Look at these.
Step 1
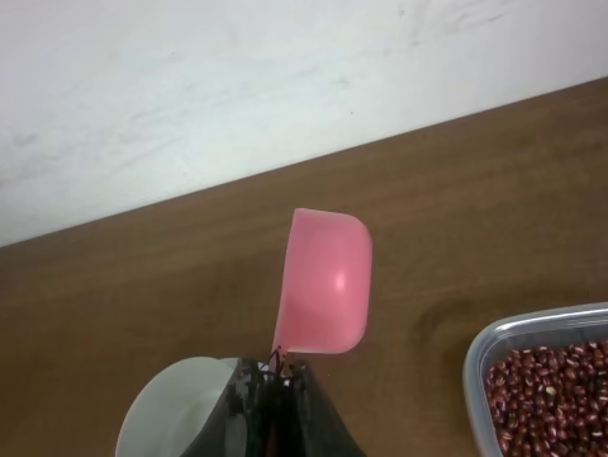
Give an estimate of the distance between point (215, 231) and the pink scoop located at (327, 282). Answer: 48.1 cm
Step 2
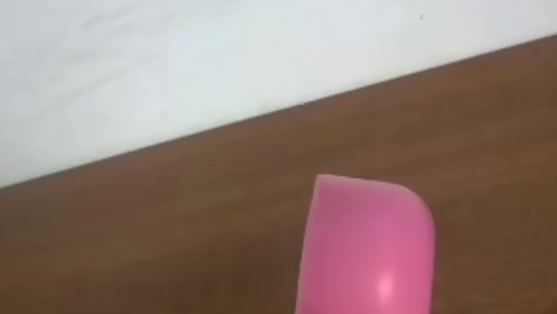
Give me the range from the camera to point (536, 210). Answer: 42.0 cm
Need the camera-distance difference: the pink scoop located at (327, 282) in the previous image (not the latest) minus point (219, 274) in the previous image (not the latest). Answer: -41.1 cm
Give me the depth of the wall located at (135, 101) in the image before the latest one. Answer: 52.3 cm
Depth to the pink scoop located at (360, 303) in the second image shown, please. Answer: 9.8 cm
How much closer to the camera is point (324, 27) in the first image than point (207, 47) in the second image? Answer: 12.4 cm
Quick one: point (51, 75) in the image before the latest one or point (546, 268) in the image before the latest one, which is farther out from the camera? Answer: Point (51, 75) in the image before the latest one
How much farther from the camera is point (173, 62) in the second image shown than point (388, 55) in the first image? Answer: 11.7 cm
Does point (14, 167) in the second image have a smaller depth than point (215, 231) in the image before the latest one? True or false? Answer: False
